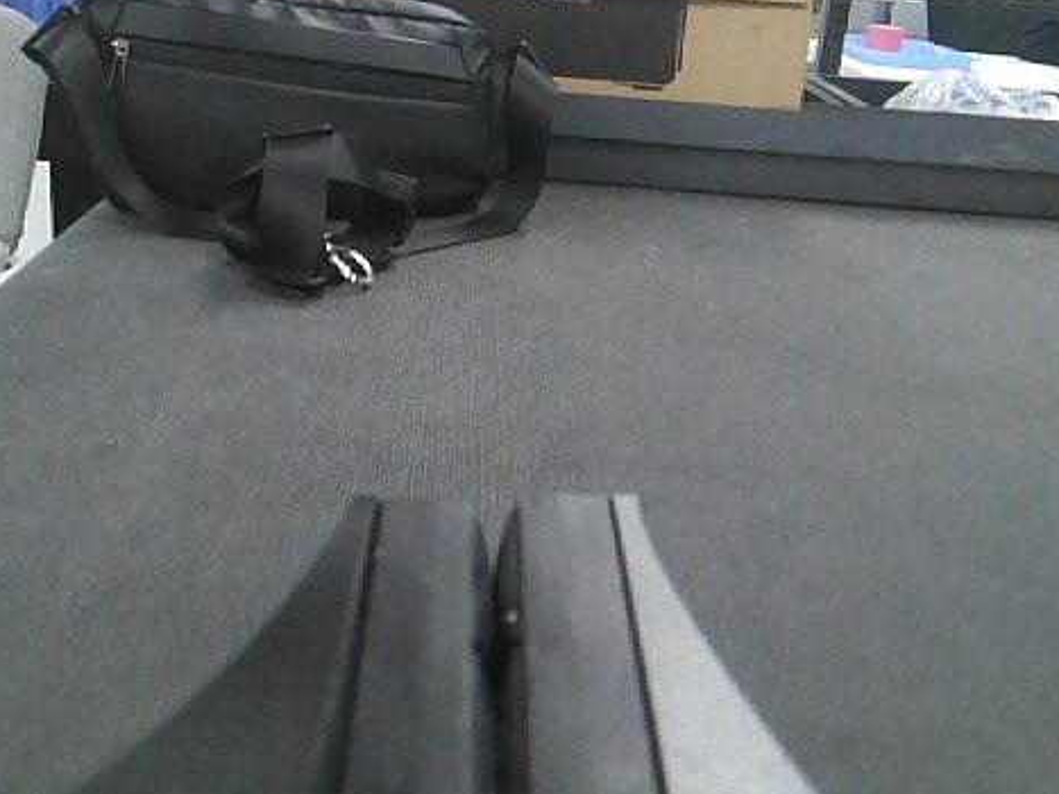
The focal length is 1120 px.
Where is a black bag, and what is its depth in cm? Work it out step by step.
Pixel: (255, 114)
Edges: (67, 96), (541, 176)
Apparent span = √((541 - 67)² + (176 - 96)²) = 481 px
Physical span ≈ 32.1 cm
Distance from the camera = focal length · physical span / apparent span = 1120 · 32.1 / 481 = 74.7 cm
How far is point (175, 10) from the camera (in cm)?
74.6
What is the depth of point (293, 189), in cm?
63.5
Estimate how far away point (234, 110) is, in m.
0.748
